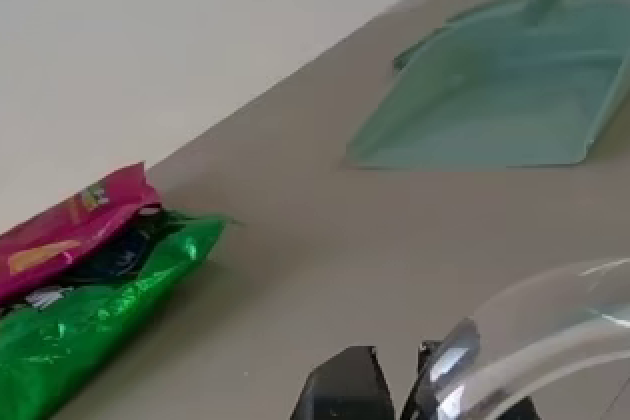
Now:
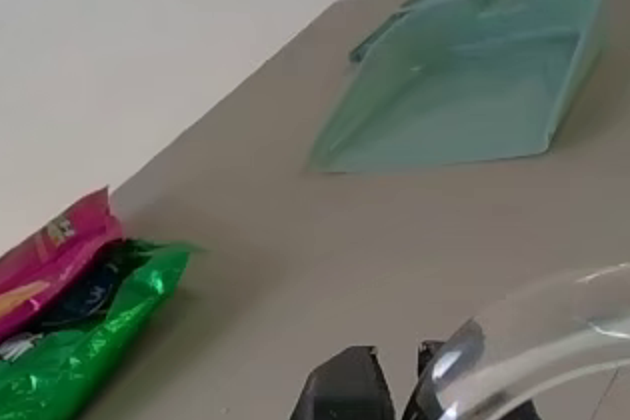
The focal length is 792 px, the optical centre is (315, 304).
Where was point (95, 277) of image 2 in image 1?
[126, 241]
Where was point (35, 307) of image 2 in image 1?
[67, 260]
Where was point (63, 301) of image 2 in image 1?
[93, 260]
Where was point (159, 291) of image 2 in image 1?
[191, 256]
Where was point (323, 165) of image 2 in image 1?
[359, 159]
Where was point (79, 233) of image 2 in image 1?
[112, 200]
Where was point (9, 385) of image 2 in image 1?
[37, 330]
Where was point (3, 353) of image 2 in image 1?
[32, 301]
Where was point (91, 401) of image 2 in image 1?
[113, 356]
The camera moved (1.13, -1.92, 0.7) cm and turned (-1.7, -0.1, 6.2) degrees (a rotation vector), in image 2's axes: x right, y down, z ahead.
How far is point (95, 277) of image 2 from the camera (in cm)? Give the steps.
Same point in image 1: (126, 241)
Lens distortion: small
With the camera's turn undone = (126, 241) rotated by (1.7, 0.1, -6.2) degrees = (120, 238)
Shift in y = 238 - 277 = -39 px
Pixels from centre = 238 - 304 = -66 px
Depth = (focal length * move down - pixels from centre * move ahead) / shift = (792 * (-1.92) - (-66) * 0.7) / (-39) = (-1520.64 - (-46.2)) / (-39) = -1474.44 / (-39) = 37.8 cm
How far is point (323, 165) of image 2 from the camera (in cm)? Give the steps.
Same point in image 1: (359, 159)
Lens distortion: small
With the camera's turn undone = (359, 159) rotated by (1.7, 0.1, -6.2) degrees = (343, 131)
Shift in y = 131 - 165 = -34 px
Pixels from centre = 131 - 304 = -173 px
Depth = (focal length * move down - pixels from centre * move ahead) / shift = (792 * (-1.92) - (-173) * 0.7) / (-34) = (-1520.64 - (-121.1)) / (-34) = -1399.54 / (-34) = 41.2 cm
